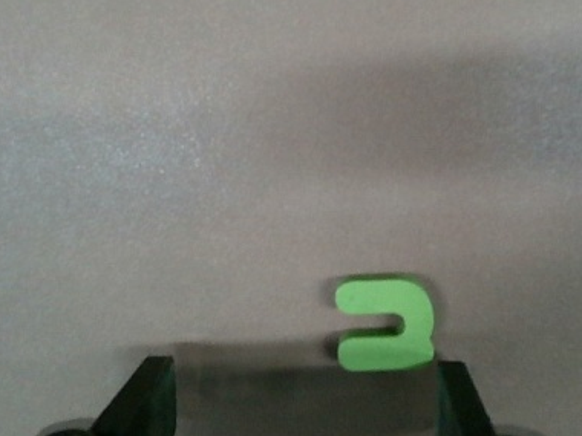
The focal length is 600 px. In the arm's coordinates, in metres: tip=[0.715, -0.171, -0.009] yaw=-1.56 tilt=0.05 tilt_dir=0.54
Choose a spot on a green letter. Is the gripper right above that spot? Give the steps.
Green letter: at (415, 323)
Going straight down, the gripper lands at: (304, 400)
Offset right in the image ≈ 0.030 m
Offset up in the image ≈ 0.026 m
Image right, in the arm's axes = (cos(yaw), sin(yaw)) = (cos(-1.56), sin(-1.56)) = (0.011, -1.000)
Image up, in the arm's axes = (-sin(yaw), cos(yaw)) = (1.000, 0.011)
Move = offset right × image right + offset up × image up = 0.030 × (0.011, -1.000) + 0.026 × (1.000, 0.011) = (0.026, -0.030) m
New position = tip + move = (0.715, -0.171) + (0.026, -0.030) = (0.741, -0.201) m
Distance to move = √(0.026² + (-0.030)²) = 0.040 m
Lined up (within 0.02 m)? 0.040 ≥ 0.02, so no
